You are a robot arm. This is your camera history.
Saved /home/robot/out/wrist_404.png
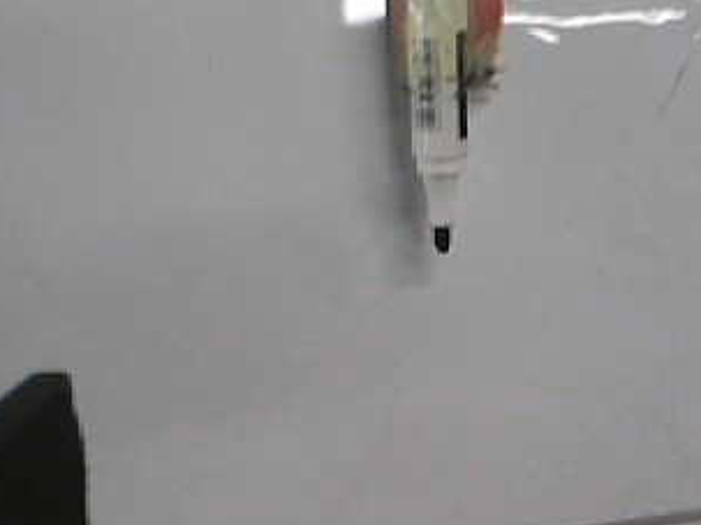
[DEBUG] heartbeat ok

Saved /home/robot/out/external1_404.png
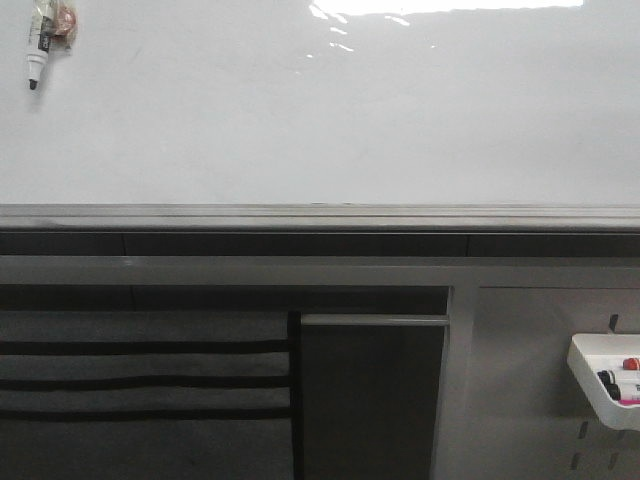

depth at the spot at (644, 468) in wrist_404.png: 327 millimetres.
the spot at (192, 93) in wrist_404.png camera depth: 299 millimetres.
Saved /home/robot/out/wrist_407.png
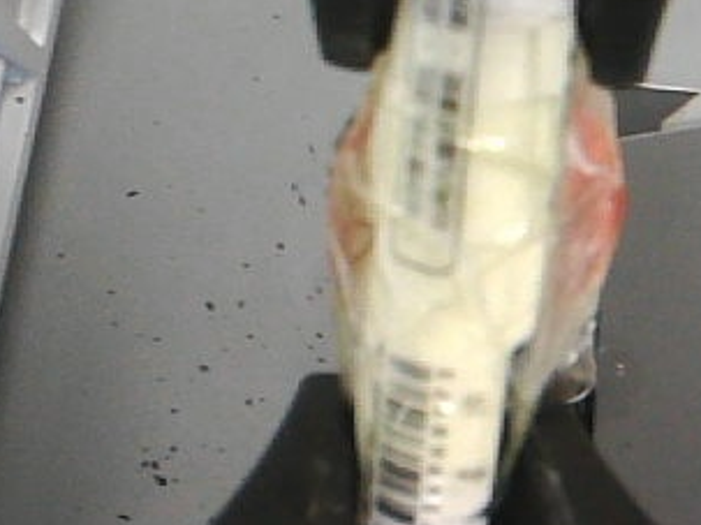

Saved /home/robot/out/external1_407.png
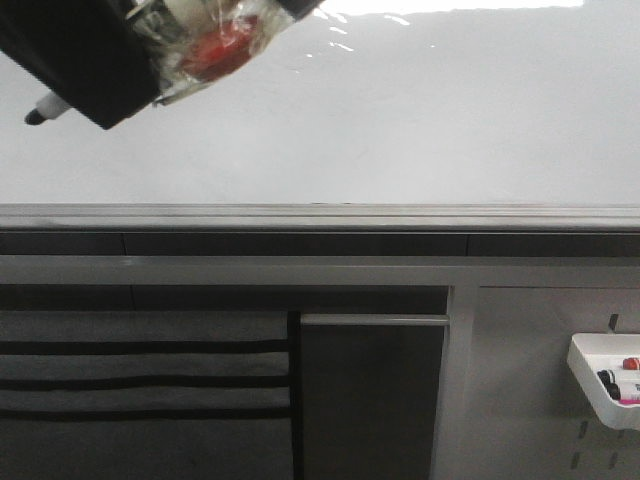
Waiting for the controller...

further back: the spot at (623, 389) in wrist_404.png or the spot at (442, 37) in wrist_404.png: The spot at (623, 389) in wrist_404.png.
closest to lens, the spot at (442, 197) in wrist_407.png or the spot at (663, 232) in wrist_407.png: The spot at (442, 197) in wrist_407.png.
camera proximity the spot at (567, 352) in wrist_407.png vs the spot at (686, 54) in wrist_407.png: The spot at (567, 352) in wrist_407.png.
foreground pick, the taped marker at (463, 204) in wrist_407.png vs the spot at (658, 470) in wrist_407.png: The taped marker at (463, 204) in wrist_407.png.
